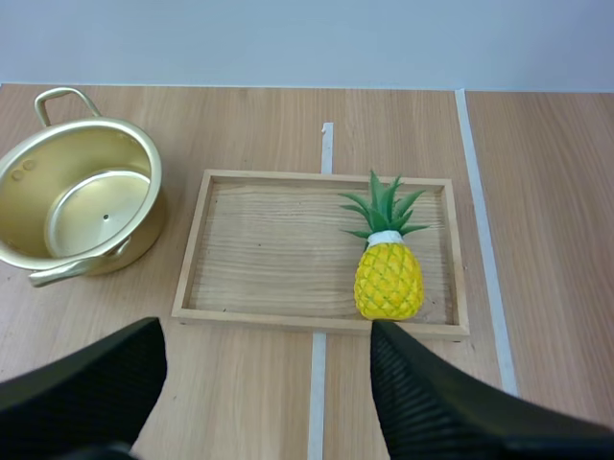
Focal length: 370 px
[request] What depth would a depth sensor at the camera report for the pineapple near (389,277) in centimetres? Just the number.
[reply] 29.5
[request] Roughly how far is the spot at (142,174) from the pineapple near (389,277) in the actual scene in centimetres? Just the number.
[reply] 29.2
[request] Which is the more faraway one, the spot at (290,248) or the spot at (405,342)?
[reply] spot at (290,248)
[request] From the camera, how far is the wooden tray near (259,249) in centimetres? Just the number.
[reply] 37.2
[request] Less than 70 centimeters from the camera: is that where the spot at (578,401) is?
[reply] yes
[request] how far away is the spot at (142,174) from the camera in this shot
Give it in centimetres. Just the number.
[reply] 41.2
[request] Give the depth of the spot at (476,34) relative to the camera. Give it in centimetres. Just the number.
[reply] 39.6
